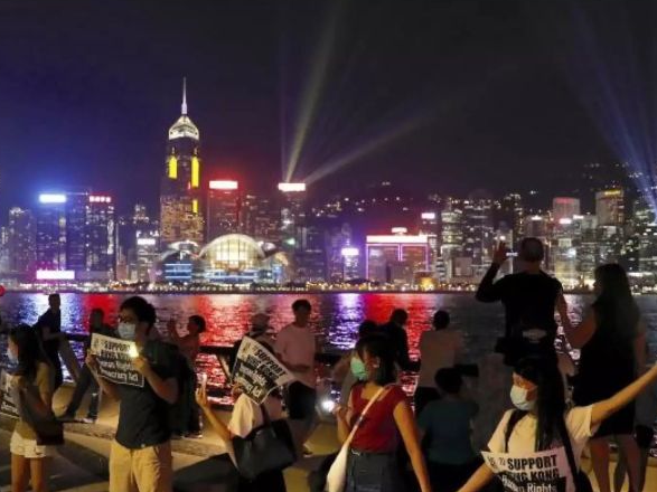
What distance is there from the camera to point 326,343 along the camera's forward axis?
61660 millimetres

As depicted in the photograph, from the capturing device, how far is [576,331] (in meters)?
6.29

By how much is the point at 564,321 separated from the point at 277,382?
2.01 meters

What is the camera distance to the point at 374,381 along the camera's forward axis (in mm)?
5268

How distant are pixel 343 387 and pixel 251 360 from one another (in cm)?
150

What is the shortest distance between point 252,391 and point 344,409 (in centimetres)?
107

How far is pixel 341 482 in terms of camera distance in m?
5.27

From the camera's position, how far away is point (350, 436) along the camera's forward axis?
5.27 meters

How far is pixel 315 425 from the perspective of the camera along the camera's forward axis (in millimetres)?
9453

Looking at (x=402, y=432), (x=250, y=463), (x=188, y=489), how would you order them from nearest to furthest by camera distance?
(x=402, y=432) → (x=250, y=463) → (x=188, y=489)

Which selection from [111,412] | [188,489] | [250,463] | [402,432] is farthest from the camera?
[111,412]

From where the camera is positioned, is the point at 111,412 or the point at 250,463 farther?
the point at 111,412

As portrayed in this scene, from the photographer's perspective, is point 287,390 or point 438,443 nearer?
point 438,443

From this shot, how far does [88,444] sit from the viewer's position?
10426 mm

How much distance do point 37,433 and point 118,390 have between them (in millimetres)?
1137

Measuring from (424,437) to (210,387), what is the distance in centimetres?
441

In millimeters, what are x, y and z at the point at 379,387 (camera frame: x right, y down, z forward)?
(299, 827, 5266)

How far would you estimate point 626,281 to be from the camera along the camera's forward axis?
21.2 feet

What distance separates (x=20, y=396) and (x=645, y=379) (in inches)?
181

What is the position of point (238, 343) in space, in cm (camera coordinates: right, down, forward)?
(-69, 76, 695)

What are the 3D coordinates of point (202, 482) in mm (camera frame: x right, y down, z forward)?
(-1147, 2146, 8112)

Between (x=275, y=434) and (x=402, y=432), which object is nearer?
(x=402, y=432)

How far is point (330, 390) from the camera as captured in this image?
33.1 feet
